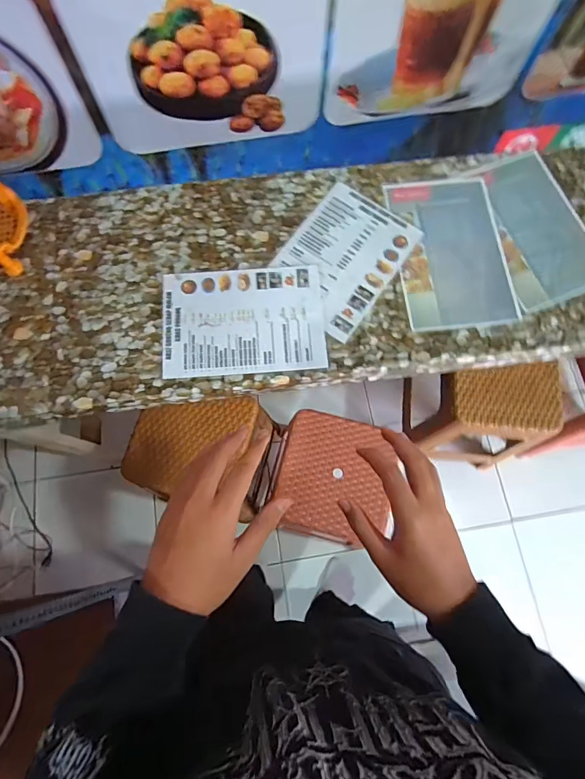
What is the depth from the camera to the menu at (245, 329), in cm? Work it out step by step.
Edge pixels: (162, 328), (324, 317)
Real size across the view ≈ 30.3 cm
Size in pixels = √((324 − 162)² + (328 − 317)²) = 162 px
Focal length ≈ 410 px
Distance = focal length × real size ÷ size in pixels = 410 × 30.3 ÷ 162 = 76.7 cm
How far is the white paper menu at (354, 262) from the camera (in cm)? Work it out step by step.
Edge pixels: (407, 222), (326, 332)
Real size across the view ≈ 27.0 cm
Size in pixels = √((407 − 326)² + (332 − 222)²) = 137 px
Distance = focal length × real size ÷ size in pixels = 410 × 27.0 ÷ 137 = 80.8 cm
